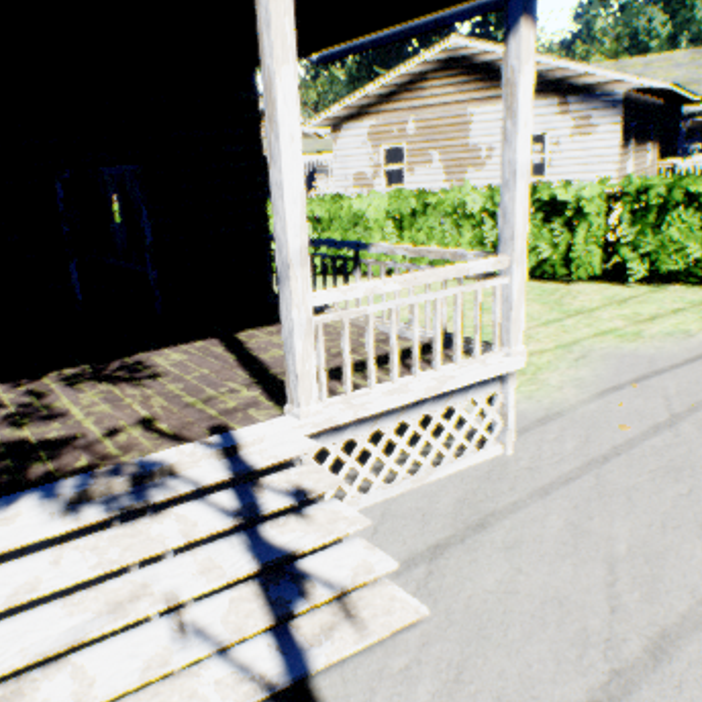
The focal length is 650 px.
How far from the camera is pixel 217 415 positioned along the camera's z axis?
18.9ft

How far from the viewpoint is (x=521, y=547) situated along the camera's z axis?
5.39m

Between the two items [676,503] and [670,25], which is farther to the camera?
[670,25]

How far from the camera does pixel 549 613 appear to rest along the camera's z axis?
4600 mm

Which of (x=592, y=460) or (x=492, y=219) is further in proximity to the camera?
(x=492, y=219)

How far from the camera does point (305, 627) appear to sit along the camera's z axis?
418 centimetres

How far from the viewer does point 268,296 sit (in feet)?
35.1

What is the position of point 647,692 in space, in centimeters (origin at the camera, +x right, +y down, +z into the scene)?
(170, 201, 391)

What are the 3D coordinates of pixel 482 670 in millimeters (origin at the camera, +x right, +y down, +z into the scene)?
(800, 2001, 4071)

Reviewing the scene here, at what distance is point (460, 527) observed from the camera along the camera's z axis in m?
5.71

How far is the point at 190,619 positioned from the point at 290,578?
74 centimetres

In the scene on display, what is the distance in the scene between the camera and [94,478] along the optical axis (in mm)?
4398

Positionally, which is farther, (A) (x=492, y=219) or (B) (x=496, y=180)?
(B) (x=496, y=180)

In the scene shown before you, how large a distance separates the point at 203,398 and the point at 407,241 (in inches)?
471

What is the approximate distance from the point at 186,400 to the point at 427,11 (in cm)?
481

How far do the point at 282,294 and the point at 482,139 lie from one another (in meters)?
20.2

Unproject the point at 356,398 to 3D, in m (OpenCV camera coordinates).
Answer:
(0.02, 0.44, 5.78)

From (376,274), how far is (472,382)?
1192 centimetres

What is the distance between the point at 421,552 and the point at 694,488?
2725 mm

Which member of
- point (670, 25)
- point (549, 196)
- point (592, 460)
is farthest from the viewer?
point (670, 25)

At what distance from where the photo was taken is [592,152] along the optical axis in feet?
72.9

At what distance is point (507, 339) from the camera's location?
22.3ft

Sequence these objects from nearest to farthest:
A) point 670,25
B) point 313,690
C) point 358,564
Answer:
point 313,690, point 358,564, point 670,25
